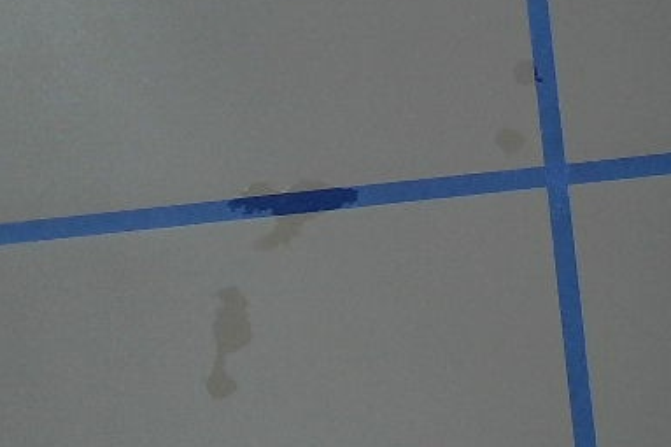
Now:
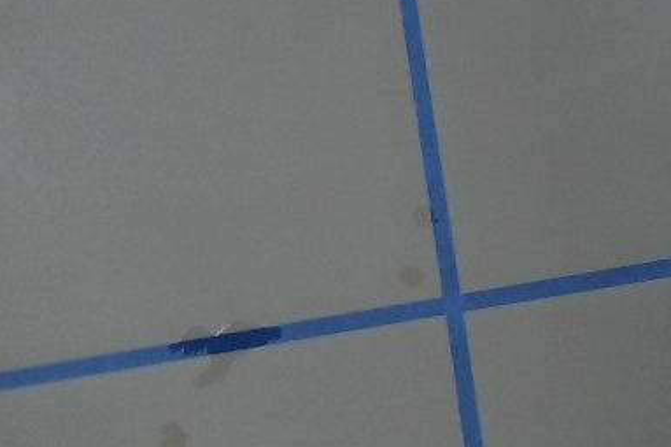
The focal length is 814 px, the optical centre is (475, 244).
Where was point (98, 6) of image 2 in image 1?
out of view
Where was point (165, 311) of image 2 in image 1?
[226, 162]
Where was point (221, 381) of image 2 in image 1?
[288, 245]
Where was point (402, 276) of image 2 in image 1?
[499, 139]
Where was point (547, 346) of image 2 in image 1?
[661, 228]
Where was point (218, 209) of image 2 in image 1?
[289, 49]
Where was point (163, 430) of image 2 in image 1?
[221, 296]
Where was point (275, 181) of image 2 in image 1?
[357, 20]
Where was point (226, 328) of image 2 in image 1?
[296, 186]
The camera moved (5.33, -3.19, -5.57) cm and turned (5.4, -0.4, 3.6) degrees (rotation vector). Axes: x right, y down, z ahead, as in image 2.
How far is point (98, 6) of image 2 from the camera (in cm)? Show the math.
In image 1: out of view, so can't triangulate
Estimated depth ≈ 48.5 cm
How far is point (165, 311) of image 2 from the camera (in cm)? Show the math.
In image 1: (226, 162)
Lens distortion: small
Without the rotation = (226, 162) rotated by (-5.4, 0.4, -3.6) degrees = (231, 255)
Parallax in x = 231 - 165 = 66 px
Pixels from centre = 231 - 475 = -244 px
Depth = (focal length × move right - pixels from centre × move ahead) / parallax = (814 × 5.33 - (-244) × (-5.57)) / 66 = (4338.62 - 1359.08) / 66 = 2979.54 / 66 = 45.1 cm
